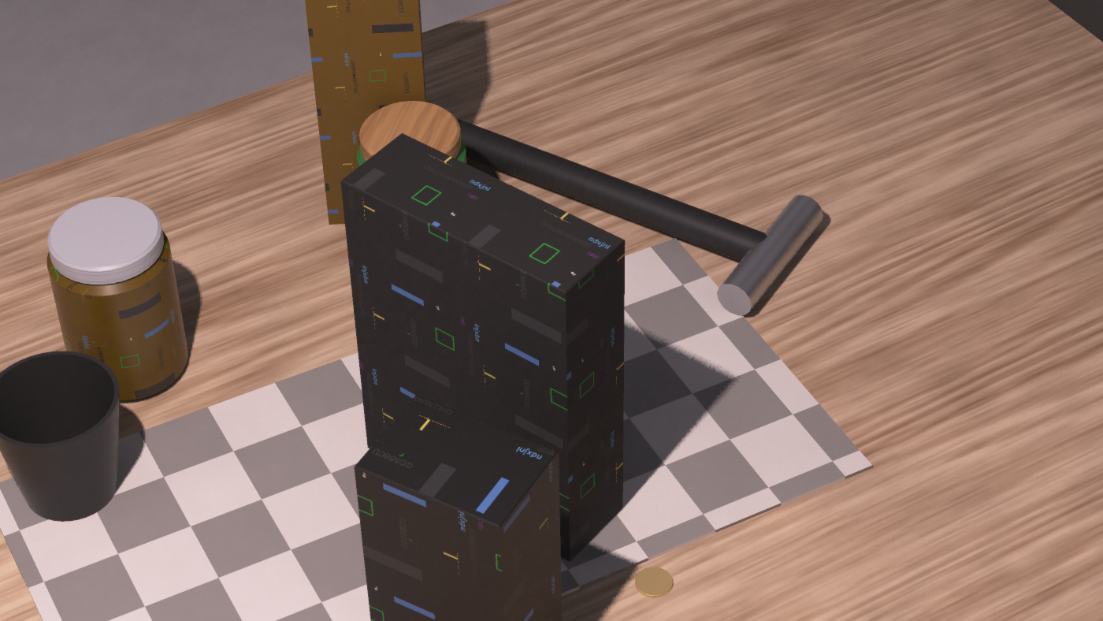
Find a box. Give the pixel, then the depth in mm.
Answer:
(491, 316), 1325 mm

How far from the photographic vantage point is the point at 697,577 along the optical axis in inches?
55.72

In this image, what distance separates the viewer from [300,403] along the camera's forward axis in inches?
60.15

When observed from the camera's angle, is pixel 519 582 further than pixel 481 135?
No

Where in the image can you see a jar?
(118, 292)

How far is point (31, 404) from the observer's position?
4.793 feet

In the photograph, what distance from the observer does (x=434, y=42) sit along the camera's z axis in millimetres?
1829

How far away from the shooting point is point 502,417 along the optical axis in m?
1.377

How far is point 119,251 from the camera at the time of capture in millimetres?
1465

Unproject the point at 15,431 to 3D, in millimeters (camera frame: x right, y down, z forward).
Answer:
(-341, 77, 1456)

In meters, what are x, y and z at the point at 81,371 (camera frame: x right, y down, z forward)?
(-0.298, 0.039, 1.454)

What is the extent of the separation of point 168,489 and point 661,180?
45.0 cm

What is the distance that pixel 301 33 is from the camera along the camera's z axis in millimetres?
3147

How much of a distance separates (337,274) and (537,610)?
393 mm

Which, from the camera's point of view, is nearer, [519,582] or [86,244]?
[519,582]

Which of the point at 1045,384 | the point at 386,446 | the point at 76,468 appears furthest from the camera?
the point at 1045,384

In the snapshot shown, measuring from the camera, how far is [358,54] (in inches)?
61.60

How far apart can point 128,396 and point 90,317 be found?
0.074 metres

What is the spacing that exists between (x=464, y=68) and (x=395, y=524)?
615mm
